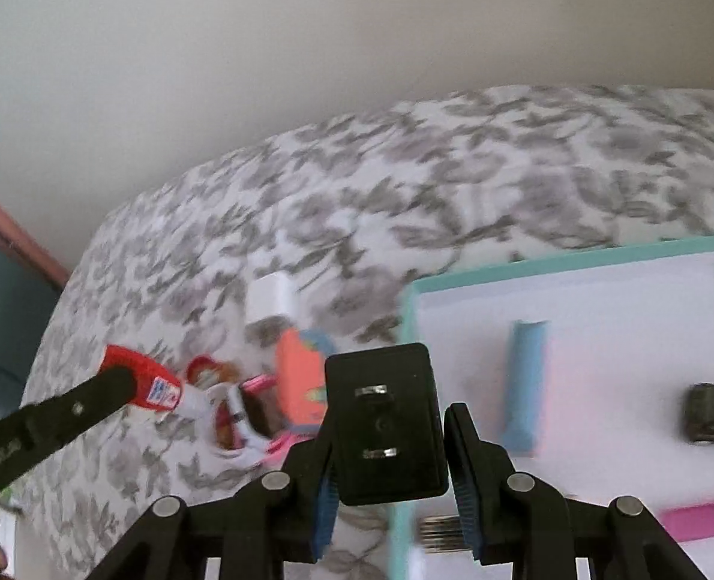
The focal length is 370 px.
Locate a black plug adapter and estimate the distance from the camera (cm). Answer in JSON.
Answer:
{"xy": [383, 469], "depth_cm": 7.7}

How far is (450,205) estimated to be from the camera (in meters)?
0.283

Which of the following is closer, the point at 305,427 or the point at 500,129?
the point at 305,427

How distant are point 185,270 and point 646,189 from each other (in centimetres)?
48.0

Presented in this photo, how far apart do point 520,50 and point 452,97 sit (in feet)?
0.374

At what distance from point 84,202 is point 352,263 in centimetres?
93.9

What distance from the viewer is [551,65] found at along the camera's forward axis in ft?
1.154

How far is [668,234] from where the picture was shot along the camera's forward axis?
196mm

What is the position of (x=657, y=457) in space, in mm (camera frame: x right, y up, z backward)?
(158, -87, -132)

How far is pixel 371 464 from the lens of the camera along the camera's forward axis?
0.256 ft

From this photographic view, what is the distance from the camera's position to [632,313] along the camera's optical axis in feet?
0.588

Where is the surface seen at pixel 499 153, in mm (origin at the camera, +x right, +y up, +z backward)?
(127, 127, -303)

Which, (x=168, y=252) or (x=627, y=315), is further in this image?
(x=168, y=252)

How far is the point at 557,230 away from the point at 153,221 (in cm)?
59.2

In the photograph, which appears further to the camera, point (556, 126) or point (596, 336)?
point (556, 126)

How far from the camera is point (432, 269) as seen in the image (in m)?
0.263

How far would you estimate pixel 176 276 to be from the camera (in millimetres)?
420

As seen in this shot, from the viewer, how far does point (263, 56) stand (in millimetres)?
440
